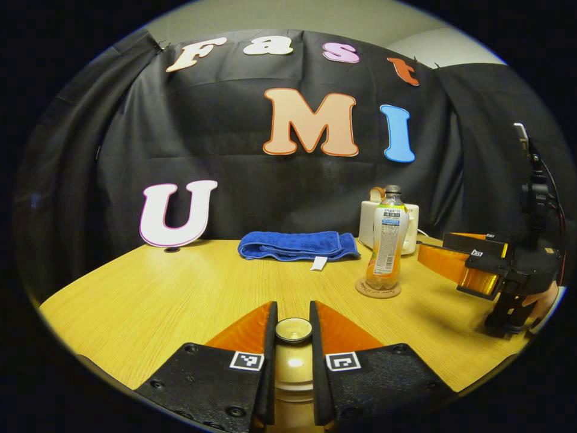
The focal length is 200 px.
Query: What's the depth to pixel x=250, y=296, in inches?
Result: 12.5
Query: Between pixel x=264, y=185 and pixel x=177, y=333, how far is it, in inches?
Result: 26.3
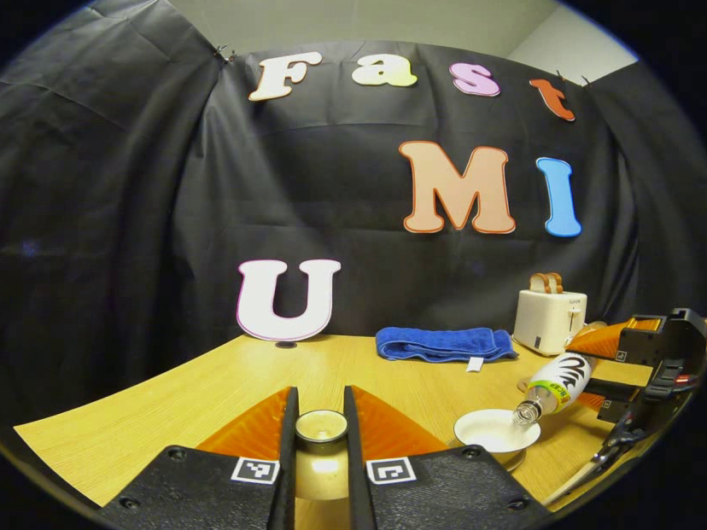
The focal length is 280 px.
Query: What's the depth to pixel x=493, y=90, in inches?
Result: 31.6
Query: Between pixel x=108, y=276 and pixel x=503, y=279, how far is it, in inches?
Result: 45.9
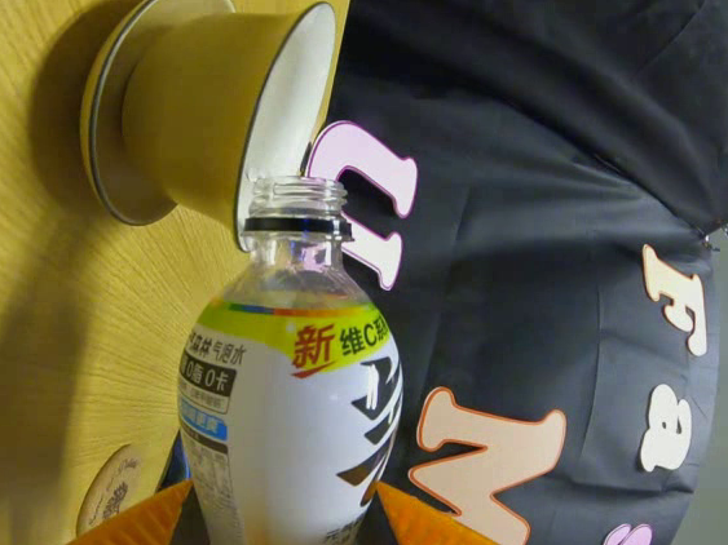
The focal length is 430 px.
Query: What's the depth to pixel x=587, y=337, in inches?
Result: 35.5
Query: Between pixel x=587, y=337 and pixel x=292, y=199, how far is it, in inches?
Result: 39.1
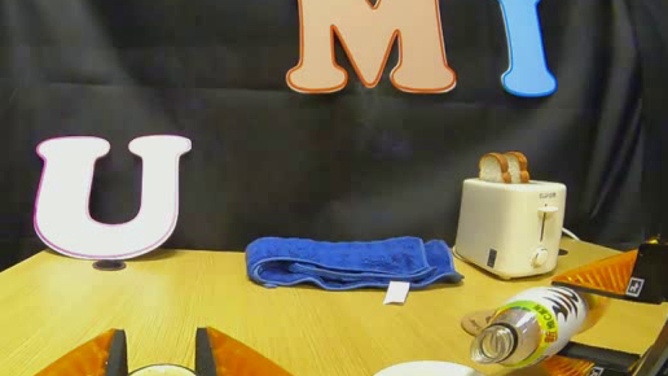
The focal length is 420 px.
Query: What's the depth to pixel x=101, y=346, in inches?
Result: 4.6
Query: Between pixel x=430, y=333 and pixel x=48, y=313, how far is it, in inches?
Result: 18.2
